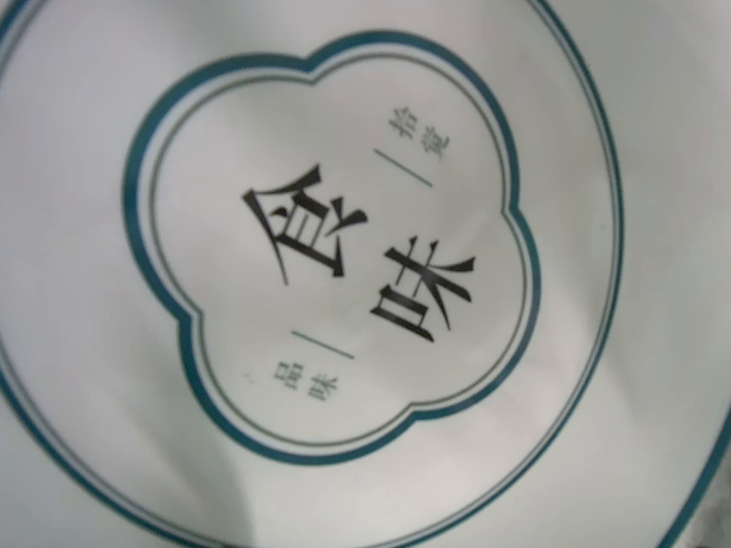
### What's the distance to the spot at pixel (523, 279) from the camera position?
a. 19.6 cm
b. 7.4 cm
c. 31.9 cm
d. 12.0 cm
d.

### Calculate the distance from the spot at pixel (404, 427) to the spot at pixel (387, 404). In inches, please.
0.3 in

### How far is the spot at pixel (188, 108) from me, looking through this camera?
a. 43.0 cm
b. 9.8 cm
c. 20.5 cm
b.

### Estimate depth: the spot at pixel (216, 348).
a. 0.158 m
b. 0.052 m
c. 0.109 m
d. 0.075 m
c.

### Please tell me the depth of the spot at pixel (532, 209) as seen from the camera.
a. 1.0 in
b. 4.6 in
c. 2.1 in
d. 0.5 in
b.

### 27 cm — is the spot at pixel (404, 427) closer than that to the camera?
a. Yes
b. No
a.

